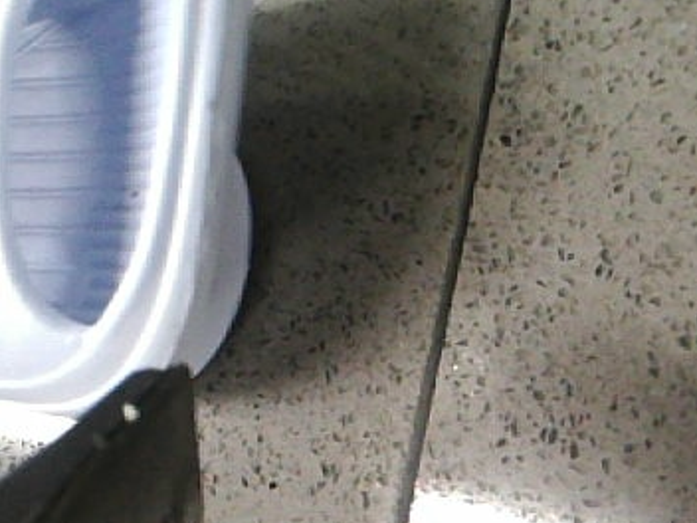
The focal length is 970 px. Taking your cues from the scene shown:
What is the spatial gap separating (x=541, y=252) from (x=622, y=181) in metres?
0.024

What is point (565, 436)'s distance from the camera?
0.660 ft

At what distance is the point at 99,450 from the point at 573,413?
0.127 m

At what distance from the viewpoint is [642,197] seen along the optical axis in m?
0.201

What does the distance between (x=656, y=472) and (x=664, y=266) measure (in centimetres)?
4.0

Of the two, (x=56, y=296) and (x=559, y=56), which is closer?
(x=56, y=296)

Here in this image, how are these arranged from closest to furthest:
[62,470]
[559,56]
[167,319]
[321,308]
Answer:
[62,470]
[167,319]
[559,56]
[321,308]

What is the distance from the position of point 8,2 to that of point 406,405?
11.7 cm

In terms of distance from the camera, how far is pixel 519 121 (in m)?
0.221

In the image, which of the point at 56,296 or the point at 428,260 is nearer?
the point at 56,296

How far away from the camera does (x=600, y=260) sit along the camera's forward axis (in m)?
0.204

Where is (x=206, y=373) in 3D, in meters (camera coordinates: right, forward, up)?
(-0.036, 0.257, -0.028)

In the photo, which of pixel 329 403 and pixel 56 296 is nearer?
pixel 56 296

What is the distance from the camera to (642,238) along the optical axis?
0.656 feet

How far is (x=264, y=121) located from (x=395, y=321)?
7.1cm

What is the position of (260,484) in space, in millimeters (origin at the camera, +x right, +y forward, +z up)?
(-20, 241, -52)

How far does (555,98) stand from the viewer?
0.713 ft

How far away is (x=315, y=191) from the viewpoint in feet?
0.820

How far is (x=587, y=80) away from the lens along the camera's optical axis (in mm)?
214

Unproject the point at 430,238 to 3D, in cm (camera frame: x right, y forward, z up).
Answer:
(1.9, 22.9, 0.5)

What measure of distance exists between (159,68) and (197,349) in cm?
7.2

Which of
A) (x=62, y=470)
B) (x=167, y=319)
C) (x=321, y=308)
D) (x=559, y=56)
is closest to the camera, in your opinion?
(x=62, y=470)

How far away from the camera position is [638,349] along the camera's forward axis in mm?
196
